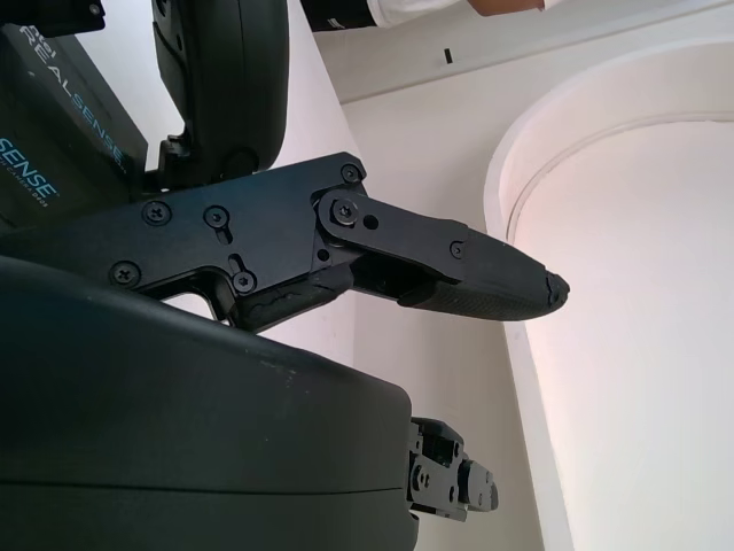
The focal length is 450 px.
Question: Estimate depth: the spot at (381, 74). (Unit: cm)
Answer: 145.7

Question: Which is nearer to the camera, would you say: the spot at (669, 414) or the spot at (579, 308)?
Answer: spot at (669, 414)

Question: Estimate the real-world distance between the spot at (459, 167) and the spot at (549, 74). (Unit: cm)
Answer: 35.9

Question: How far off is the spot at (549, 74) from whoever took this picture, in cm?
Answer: 120.0

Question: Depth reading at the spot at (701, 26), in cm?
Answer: 108.3

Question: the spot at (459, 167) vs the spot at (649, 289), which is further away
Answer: spot at (459, 167)

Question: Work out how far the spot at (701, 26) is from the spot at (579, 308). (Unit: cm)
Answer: 78.1

